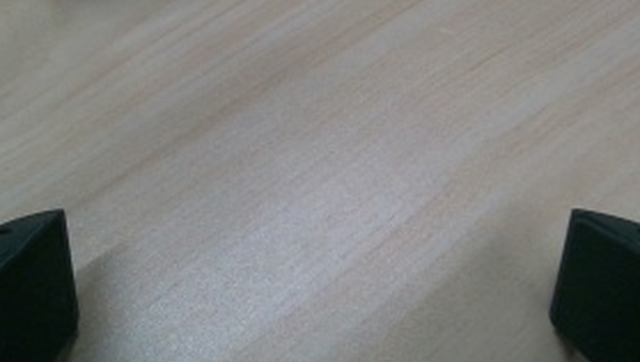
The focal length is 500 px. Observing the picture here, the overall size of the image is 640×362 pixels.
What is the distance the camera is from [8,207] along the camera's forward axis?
0.314 feet

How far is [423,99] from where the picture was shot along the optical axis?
11.8cm

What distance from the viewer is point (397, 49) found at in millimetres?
125

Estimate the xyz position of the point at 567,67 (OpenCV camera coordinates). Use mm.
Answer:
(58, -27, 126)

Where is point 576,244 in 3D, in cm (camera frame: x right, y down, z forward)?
(3.7, 0.9, 7.6)

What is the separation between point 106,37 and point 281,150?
0.056 metres

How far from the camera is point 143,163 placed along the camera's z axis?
0.104m

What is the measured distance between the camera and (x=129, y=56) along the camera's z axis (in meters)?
0.119

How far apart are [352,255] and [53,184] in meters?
0.064

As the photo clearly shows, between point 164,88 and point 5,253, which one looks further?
point 164,88

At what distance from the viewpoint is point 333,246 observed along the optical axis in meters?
0.097

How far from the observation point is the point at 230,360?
0.084 meters

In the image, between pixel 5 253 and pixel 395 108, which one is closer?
pixel 5 253

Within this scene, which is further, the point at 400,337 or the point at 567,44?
the point at 567,44

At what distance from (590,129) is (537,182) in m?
0.021

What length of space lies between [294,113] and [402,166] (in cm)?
2.7

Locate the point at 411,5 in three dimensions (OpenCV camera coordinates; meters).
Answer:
(0.023, -0.046, 0.134)

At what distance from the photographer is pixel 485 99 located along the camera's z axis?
0.391ft

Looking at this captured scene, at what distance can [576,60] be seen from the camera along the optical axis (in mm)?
127

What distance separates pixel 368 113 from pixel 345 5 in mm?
36
